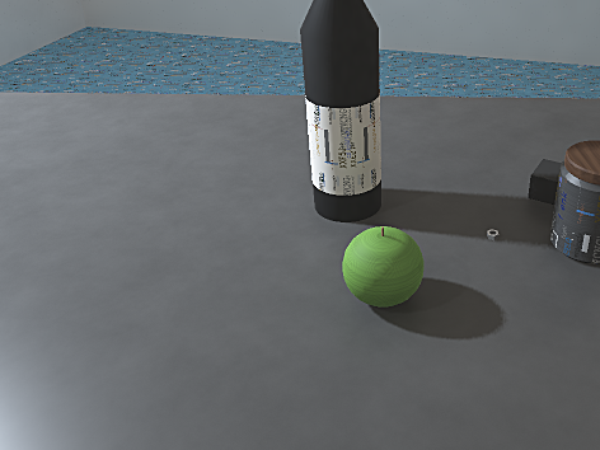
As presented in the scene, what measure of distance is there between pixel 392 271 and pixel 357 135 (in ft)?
0.628

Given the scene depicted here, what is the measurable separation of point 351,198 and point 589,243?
0.283m

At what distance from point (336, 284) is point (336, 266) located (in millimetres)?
31

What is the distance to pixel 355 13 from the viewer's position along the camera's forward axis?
0.667 meters

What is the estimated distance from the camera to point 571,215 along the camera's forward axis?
2.176 ft

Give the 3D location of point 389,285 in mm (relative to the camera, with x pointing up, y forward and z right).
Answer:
(-59, 616, 88)

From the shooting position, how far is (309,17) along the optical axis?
684mm

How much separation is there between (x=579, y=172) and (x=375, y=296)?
253 mm

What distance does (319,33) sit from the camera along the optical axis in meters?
0.673

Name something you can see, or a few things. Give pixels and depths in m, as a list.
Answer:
- bottle [342, 97]: 0.703 m
- jar [596, 201]: 0.634 m

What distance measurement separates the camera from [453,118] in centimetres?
102.2

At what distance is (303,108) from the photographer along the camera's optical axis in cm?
109.6

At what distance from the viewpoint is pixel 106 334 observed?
671 millimetres

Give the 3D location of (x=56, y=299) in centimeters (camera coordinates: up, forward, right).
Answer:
(-7.7, 72.5, -25.4)

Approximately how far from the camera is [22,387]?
2.051 ft
